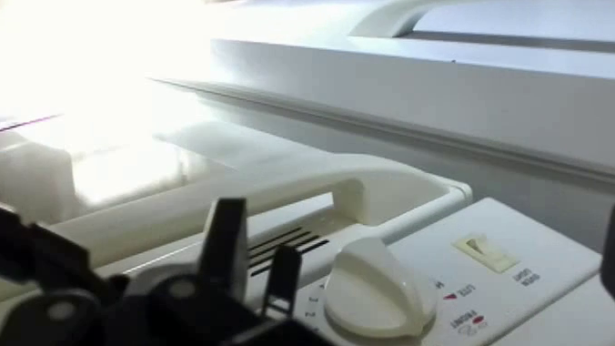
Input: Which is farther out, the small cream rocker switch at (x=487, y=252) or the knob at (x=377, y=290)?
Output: the small cream rocker switch
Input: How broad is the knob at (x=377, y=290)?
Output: approximately 3.6 centimeters
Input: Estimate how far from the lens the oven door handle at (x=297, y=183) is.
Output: approximately 34.5 centimeters
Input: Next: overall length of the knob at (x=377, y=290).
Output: approximately 5.1 centimeters
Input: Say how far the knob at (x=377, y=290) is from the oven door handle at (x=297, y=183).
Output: approximately 8.0 centimeters
